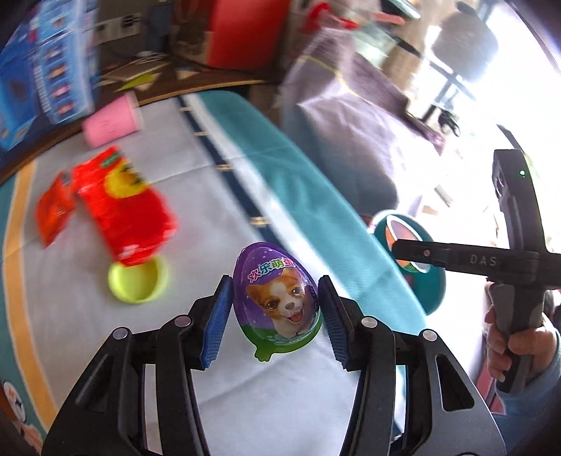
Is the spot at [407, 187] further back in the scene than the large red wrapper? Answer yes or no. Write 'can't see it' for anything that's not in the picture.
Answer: yes
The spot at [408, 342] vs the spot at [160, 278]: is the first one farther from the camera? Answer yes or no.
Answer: no
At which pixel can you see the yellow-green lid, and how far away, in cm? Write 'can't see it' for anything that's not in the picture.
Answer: [136, 284], 17.0 cm
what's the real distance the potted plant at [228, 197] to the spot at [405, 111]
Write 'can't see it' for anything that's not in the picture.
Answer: can't see it
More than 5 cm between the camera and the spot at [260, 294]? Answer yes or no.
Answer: yes
